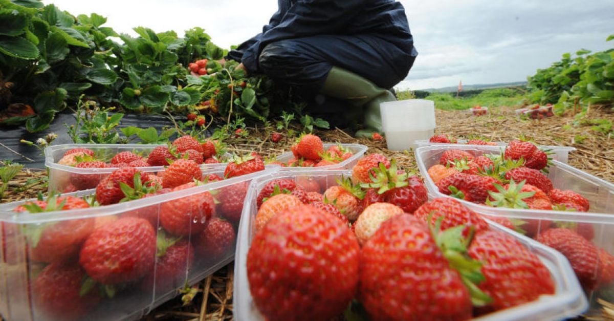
How much jaw opening does the strawberry near (509, 271) require (centimeters)? Digits only.
3.2
Checking: how far is the strawberry near (509, 271) from my camera right now (centimeters)? Digits only.
13.4
